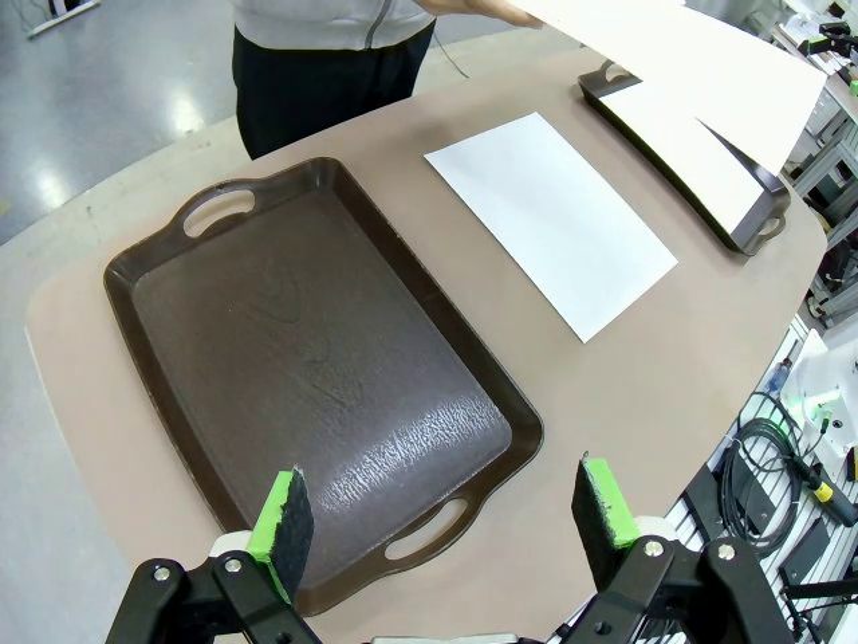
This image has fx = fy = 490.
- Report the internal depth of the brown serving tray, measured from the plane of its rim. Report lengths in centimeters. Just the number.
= 2
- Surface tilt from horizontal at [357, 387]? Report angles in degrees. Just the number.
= 1
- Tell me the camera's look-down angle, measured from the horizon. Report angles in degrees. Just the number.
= 64
